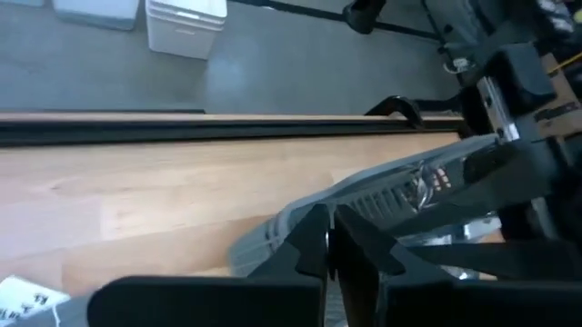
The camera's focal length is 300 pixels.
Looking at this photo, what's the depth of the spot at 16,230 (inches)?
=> 9.9 in.
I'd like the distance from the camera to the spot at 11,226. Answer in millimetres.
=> 250 mm.
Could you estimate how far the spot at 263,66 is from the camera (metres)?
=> 1.611 m.
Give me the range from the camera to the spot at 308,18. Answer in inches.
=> 76.5 in.
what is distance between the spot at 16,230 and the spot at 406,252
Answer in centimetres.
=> 32.3 cm.
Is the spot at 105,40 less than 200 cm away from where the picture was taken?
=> Yes.
